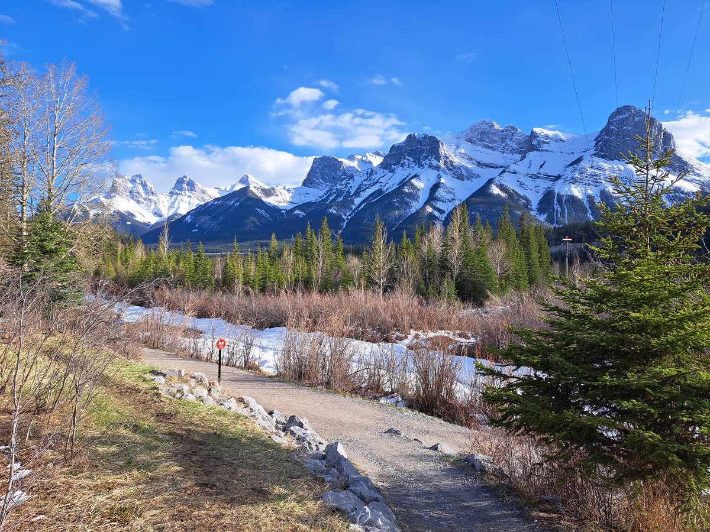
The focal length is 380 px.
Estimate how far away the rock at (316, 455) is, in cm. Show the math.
Edge pixels: (305, 454), (325, 455)
Actual span ≈ 27.1 cm
Span in the image = √((325 - 305)² + (455 - 454)²) = 20 px
Distance = focal length · actual span / span in the image = 380 · 27.1 / 20 = 514.9 cm
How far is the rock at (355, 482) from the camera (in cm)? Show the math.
Edge pixels: (342, 474), (376, 491)
Actual span ≈ 44.1 cm
Span in the image = √((376 - 342)² + (491 - 474)²) = 38 px
Distance = focal length · actual span / span in the image = 380 · 44.1 / 38 = 441.0 cm
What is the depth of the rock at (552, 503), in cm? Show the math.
Edge pixels: (541, 494), (568, 512)
Actual span ≈ 37.6 cm
Span in the image = √((568 - 541)² + (512 - 494)²) = 32 px
Distance = focal length · actual span / span in the image = 380 · 37.6 / 32 = 446.5 cm
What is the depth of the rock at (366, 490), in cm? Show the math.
Edge pixels: (353, 480), (383, 502)
Actual span ≈ 39.8 cm
Span in the image = √((383 - 353)² + (502 - 480)²) = 37 px
Distance = focal length · actual span / span in the image = 380 · 39.8 / 37 = 408.8 cm
